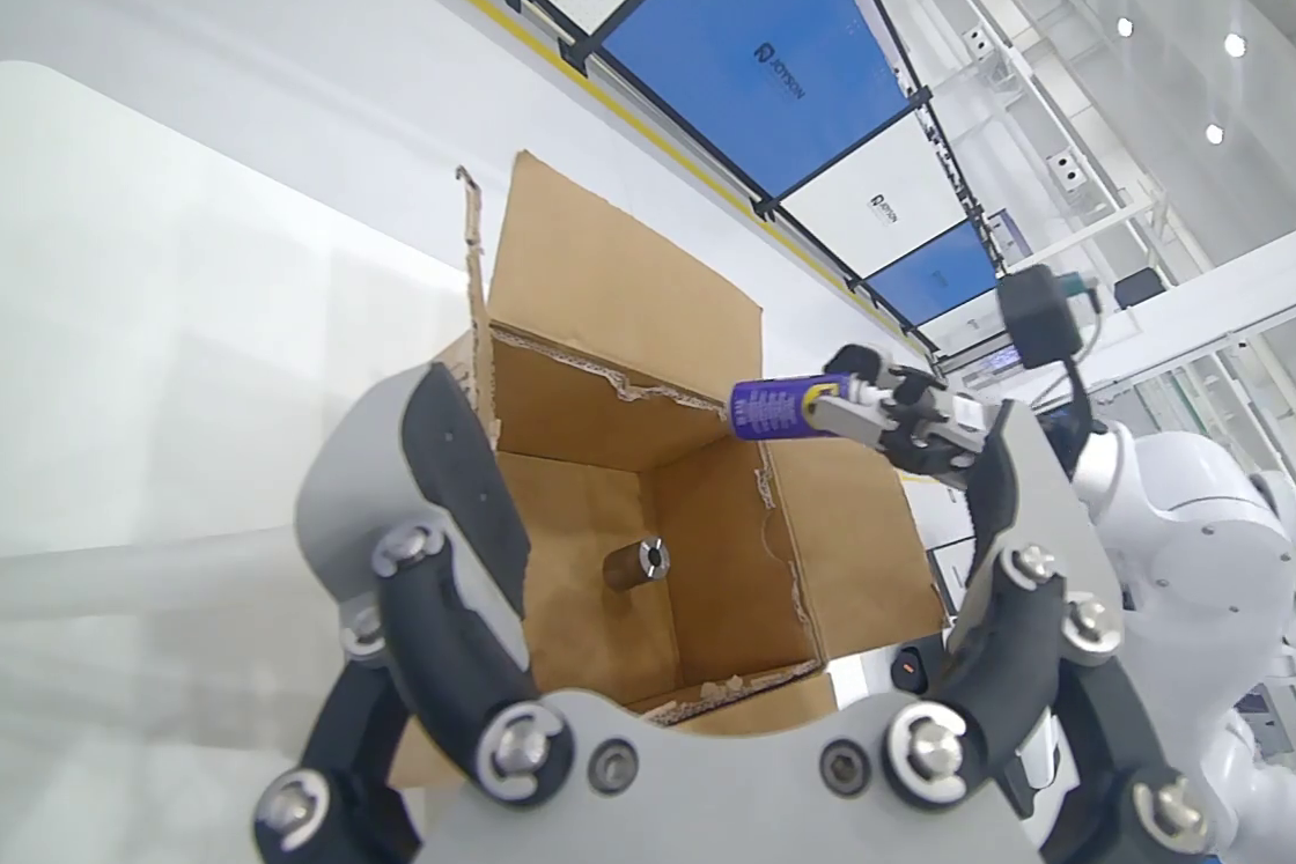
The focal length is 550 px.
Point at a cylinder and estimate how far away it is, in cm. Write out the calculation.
Location: (639, 566)
Edges: (603, 578), (668, 552)
Span in the image = √((668 − 603)² + (578 − 552)²) = 70 px
Physical span ≈ 6.5 cm
Depth = focal length × physical span ÷ span in the image = 550 × 6.5 ÷ 70 = 51.1 cm
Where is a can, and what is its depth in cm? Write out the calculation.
Location: (775, 408)
Edges: (792, 379), (795, 439)
Span in the image = √((795 − 792)² + (439 − 379)²) = 60 px
Physical span ≈ 4.3 cm
Depth = focal length × physical span ÷ span in the image = 550 × 4.3 ÷ 60 = 39.4 cm
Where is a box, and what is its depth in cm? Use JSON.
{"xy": [580, 463], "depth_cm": 54.2}
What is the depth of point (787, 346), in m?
2.78
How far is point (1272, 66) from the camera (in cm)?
416.9
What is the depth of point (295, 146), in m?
1.18
